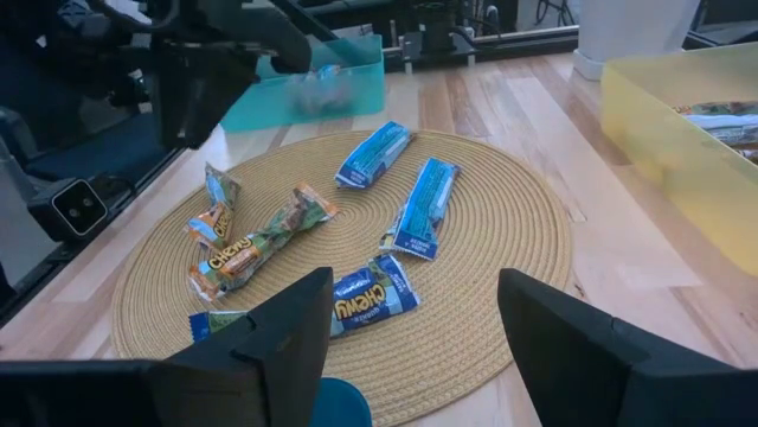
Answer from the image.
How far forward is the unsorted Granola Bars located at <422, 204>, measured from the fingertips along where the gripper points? Approx. 19.6 centimetres.
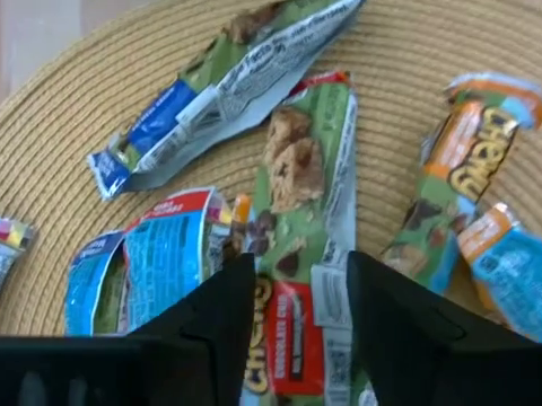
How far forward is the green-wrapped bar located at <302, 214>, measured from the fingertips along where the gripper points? Approx. 1.9 centimetres.
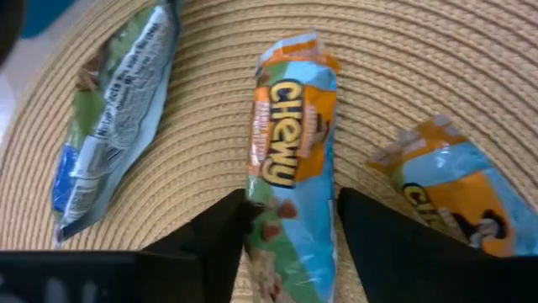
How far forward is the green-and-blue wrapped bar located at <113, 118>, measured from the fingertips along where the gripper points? Approx. 2.0 centimetres.
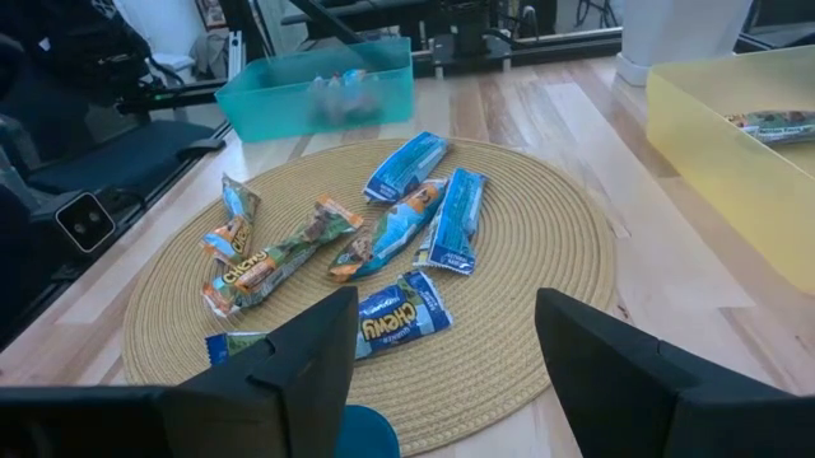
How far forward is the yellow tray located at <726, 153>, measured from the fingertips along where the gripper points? Approx. 19.5 centimetres.
